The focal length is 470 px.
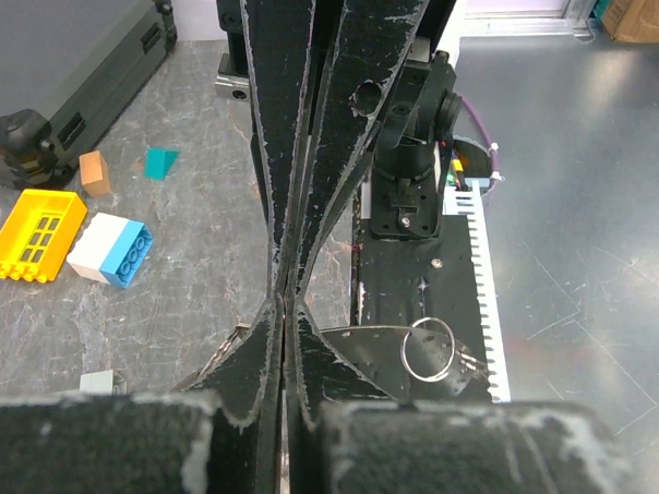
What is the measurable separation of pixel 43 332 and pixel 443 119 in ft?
1.425

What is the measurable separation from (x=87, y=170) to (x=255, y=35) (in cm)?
48.3

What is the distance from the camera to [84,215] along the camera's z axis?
0.515 meters

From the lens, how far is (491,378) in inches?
16.30

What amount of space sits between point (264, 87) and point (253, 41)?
12 mm

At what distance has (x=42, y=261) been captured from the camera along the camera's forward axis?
1.503 ft

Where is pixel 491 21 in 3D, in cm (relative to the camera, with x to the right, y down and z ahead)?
(23.0, -32.4, 69.5)

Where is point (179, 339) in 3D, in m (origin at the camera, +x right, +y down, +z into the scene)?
(-0.144, 0.089, 0.439)

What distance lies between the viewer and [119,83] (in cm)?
58.8

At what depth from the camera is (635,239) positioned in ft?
1.609

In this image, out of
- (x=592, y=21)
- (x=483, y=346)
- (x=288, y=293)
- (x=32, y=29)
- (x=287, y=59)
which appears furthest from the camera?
(x=592, y=21)

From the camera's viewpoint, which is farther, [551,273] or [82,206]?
[82,206]

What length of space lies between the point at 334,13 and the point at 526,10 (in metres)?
0.699

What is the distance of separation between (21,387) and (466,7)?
73.5 centimetres

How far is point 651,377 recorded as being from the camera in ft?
1.357

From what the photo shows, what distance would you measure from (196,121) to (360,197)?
0.812 feet

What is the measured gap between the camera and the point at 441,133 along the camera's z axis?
44.4cm

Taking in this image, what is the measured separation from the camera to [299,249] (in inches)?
6.02

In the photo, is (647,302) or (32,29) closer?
(647,302)

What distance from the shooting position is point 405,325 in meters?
0.442

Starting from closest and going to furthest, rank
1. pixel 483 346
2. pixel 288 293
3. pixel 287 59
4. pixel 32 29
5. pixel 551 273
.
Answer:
pixel 287 59, pixel 288 293, pixel 483 346, pixel 551 273, pixel 32 29

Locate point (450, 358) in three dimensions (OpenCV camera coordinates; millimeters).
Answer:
(102, 96, 414)
